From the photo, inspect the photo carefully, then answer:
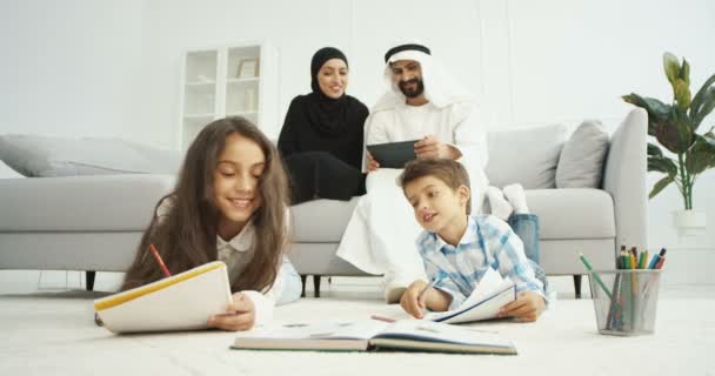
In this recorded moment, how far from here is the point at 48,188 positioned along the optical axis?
2.19m

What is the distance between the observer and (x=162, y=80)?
530 cm

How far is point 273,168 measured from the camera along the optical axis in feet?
4.22

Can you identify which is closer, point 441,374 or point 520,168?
point 441,374

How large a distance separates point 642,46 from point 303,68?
2.84 metres

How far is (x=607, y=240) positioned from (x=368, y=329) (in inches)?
64.4

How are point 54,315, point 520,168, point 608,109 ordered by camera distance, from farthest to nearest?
point 608,109
point 520,168
point 54,315

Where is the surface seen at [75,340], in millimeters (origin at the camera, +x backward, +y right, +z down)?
(-1019, -542, 293)

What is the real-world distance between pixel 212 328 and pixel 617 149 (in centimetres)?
184

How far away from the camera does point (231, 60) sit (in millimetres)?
4992

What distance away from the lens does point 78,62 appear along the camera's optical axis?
4.30 m

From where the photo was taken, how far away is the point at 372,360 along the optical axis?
73cm

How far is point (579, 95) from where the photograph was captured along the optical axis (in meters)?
4.15

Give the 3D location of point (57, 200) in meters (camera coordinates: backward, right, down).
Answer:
(-2.17, -1.23, 0.05)

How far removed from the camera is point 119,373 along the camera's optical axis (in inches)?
27.2

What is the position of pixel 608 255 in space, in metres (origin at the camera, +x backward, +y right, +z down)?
(-2.15, 1.02, 0.28)

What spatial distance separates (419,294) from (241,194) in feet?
1.69

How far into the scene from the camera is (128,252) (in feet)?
6.98

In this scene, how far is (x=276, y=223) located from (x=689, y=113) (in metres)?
3.08

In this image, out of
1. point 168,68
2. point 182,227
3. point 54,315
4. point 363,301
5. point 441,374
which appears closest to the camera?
point 441,374

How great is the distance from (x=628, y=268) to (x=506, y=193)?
1.20 metres

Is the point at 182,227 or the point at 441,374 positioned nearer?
the point at 441,374

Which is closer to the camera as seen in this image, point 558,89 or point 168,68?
point 558,89
